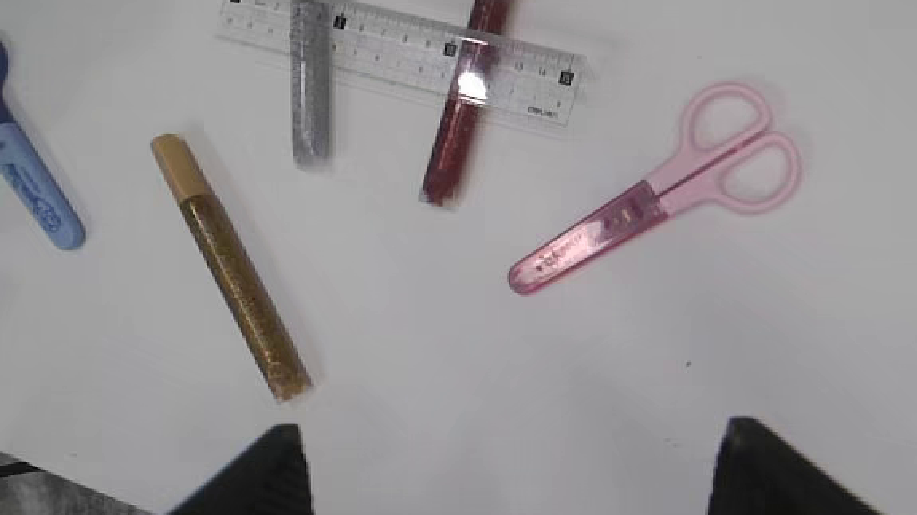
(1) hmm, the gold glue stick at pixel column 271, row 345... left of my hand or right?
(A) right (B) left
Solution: B
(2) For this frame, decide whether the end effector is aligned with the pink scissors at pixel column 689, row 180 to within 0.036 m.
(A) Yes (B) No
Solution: B
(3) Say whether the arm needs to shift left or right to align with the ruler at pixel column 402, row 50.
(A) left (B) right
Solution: A
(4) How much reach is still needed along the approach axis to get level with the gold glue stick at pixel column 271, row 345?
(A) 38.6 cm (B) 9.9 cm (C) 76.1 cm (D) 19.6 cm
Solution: D
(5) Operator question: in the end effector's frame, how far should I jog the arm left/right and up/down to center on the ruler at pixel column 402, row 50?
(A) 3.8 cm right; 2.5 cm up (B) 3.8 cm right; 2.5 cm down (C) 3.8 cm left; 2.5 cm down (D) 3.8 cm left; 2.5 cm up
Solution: D
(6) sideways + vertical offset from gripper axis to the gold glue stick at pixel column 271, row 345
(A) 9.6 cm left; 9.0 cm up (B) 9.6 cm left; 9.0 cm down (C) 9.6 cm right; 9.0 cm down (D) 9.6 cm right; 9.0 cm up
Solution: B
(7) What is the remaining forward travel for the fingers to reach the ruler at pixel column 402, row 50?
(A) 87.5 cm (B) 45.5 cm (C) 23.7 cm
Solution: C
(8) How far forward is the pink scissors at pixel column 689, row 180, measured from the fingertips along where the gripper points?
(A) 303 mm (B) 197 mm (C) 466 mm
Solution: B
